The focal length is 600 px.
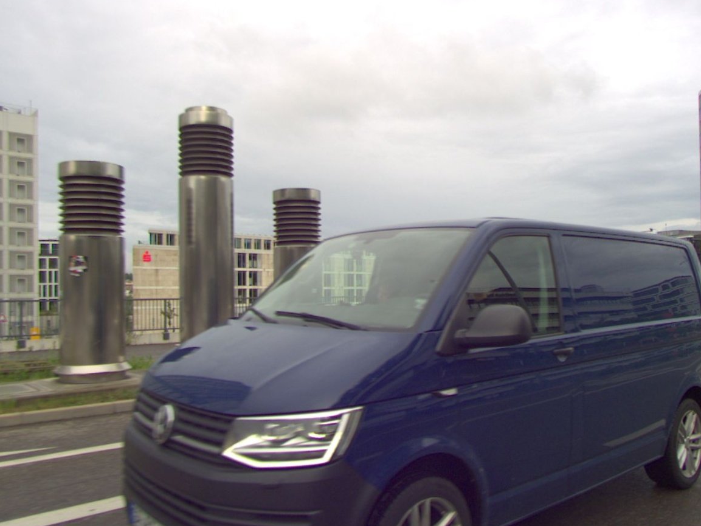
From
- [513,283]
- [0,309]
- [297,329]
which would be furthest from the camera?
[0,309]

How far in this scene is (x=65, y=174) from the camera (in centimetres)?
861

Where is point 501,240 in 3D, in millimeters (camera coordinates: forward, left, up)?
(3272, -821, 114)

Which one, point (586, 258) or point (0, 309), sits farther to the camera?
point (0, 309)

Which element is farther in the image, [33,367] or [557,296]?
[33,367]

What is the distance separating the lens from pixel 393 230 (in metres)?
3.76

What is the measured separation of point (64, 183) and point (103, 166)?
74 centimetres

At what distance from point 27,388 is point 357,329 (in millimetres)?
6645

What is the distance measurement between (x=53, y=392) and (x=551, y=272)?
21.8ft

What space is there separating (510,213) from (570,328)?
0.75 metres

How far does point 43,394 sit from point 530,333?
650cm

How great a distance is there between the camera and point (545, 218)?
3916 millimetres

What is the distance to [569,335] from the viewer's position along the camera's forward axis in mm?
3465

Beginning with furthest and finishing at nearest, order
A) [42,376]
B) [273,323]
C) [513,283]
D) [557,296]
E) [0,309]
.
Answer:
1. [0,309]
2. [42,376]
3. [513,283]
4. [557,296]
5. [273,323]

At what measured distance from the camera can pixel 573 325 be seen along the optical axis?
11.6 ft

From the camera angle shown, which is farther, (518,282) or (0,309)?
(0,309)

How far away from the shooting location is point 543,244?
3.77 m

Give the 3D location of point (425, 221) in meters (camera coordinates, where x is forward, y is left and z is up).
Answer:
(3.73, -0.47, 0.24)

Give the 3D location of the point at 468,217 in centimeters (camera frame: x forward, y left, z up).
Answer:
(360, -71, 26)

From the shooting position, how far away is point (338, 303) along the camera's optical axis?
3.74 meters

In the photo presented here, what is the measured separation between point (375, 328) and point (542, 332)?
1086 mm

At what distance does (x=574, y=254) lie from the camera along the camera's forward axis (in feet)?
12.2

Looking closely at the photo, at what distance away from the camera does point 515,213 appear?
365cm
